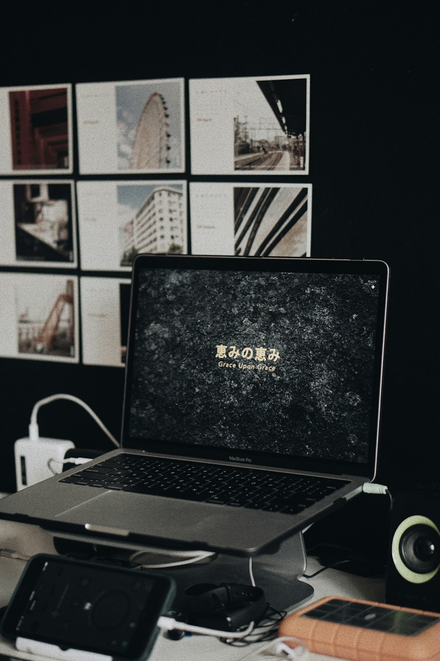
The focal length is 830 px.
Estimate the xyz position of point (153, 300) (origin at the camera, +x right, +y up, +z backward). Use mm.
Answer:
(-104, 47, -1291)

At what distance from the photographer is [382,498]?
133cm

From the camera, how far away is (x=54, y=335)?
1574mm

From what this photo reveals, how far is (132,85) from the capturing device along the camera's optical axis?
56.2 inches

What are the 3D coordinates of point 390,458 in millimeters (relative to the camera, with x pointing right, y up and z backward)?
(270, -203, -1310)

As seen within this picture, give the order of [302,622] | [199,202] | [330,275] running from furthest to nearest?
[199,202] → [330,275] → [302,622]

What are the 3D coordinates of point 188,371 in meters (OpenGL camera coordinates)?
(-0.05, -0.06, -1.26)

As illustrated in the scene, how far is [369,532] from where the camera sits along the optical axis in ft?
4.38

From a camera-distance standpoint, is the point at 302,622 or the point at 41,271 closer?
the point at 302,622

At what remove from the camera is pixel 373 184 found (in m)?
1.27

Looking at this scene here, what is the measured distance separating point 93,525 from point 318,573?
1.25 ft

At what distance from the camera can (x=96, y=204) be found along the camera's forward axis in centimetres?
150

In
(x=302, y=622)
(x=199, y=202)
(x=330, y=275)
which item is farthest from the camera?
(x=199, y=202)

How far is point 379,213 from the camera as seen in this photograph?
4.17ft

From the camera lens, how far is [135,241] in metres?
1.47

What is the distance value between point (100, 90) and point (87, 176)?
0.15 m

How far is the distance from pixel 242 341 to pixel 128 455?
9.9 inches

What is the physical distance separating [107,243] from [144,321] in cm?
27

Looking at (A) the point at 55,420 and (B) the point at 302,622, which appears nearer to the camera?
(B) the point at 302,622

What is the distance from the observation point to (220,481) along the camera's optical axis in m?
1.15

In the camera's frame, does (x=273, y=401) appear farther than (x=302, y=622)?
Yes

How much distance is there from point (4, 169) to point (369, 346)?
826 mm

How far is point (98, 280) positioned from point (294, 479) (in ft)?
1.89
